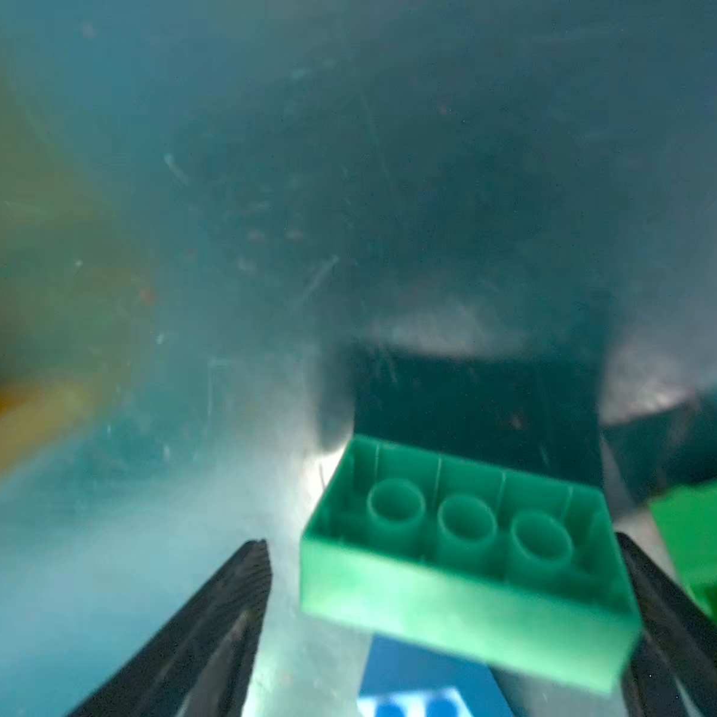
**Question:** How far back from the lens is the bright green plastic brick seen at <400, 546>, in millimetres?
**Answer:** Maybe 77 mm.

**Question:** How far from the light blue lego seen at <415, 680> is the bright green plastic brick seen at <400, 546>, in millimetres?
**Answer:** It's about 60 mm.

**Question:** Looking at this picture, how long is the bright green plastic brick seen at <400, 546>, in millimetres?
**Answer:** Approximately 61 mm.

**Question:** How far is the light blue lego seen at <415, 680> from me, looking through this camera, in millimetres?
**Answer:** I'd say 110 mm.

